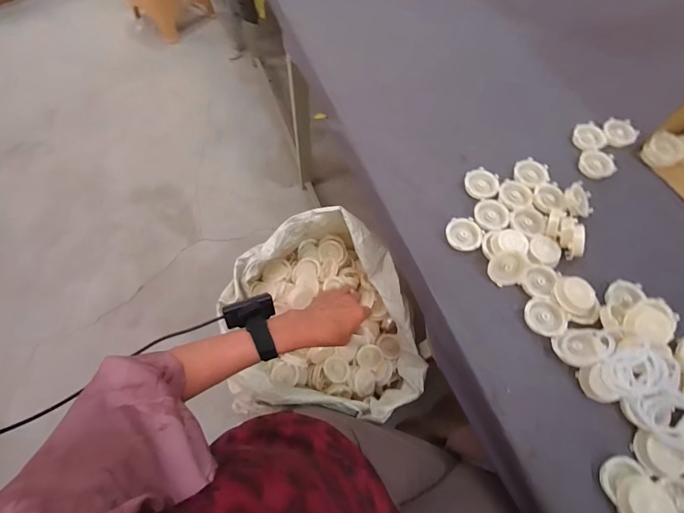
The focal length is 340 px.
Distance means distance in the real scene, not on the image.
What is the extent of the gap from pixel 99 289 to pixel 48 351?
0.254 metres

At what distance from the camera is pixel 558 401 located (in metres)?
0.480

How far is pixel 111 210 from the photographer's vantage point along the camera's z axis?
1.401m

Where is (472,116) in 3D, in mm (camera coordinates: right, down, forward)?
(264, -283, 706)

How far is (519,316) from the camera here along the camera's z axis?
0.521m

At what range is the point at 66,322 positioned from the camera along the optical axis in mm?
1193

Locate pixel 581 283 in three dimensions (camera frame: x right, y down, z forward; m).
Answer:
(0.353, 0.040, 0.515)

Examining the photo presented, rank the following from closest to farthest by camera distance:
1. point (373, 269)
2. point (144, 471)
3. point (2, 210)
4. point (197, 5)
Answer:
point (144, 471) → point (373, 269) → point (2, 210) → point (197, 5)

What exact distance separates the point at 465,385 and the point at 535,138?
1.662 ft

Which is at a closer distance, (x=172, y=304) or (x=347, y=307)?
(x=347, y=307)

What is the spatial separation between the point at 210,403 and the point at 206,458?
913 mm

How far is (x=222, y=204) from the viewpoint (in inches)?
56.59

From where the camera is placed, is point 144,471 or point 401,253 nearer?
point 144,471

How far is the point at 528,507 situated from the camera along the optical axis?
458mm

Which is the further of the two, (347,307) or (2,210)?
(2,210)

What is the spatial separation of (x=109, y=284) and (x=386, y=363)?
1.107 metres

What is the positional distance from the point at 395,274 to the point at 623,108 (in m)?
0.962

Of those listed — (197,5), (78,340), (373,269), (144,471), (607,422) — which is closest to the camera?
(144,471)

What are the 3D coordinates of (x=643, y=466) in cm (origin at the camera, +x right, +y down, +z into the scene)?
(38.3, 26.8, 44.3)

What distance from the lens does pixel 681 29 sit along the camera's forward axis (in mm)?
953

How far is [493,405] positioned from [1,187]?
2.021m

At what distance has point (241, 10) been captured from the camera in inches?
62.11

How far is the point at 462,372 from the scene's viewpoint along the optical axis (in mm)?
511
